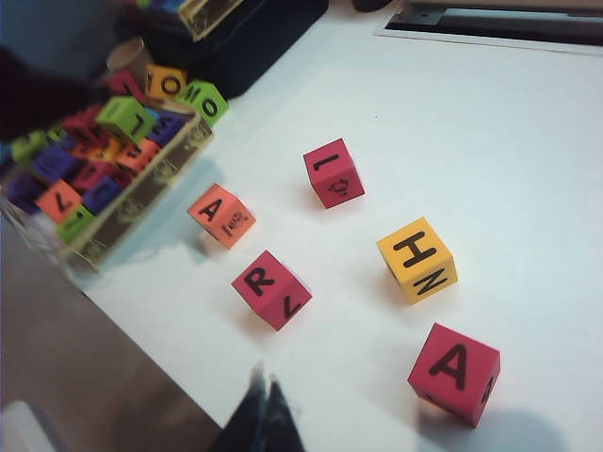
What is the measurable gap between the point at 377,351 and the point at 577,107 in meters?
0.335

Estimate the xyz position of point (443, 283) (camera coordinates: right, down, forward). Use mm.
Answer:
(127, 55, 398)

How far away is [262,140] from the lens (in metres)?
0.626

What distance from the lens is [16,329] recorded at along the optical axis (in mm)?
1736

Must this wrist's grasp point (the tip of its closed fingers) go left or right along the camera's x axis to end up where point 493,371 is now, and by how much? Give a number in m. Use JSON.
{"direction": "right", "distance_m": 0.144}

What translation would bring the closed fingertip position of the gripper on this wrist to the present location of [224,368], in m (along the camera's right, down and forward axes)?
(-0.076, 0.112, 0.349)

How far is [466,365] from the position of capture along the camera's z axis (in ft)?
1.043

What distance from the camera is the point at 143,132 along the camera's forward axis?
64.5cm

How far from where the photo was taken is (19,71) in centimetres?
31.1

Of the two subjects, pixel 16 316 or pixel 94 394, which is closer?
pixel 94 394

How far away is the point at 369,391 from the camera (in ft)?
1.249

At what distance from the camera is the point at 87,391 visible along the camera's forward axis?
4.693ft

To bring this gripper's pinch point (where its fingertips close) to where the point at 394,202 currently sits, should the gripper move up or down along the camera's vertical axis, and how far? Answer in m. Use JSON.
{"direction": "up", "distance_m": 0.061}

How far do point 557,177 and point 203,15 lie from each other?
544 millimetres

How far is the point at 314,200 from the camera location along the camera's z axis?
527 mm

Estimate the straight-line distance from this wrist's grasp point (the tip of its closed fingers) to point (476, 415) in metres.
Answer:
0.278

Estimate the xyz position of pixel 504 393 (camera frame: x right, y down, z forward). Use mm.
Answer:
(158, 134, 343)

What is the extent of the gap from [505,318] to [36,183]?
72.9 centimetres

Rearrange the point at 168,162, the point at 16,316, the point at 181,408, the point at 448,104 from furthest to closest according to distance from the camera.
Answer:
the point at 16,316, the point at 181,408, the point at 168,162, the point at 448,104

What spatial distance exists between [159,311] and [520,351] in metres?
0.390

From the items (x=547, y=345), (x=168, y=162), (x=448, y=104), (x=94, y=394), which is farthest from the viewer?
(x=94, y=394)

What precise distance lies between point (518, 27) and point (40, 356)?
1800 mm

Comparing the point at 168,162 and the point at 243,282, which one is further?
the point at 168,162

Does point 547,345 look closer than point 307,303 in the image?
Yes

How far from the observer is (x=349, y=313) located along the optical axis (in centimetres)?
42.8

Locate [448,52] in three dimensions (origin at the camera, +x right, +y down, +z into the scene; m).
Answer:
(0.192, -0.233, 0.581)

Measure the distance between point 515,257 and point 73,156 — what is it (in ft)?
2.017
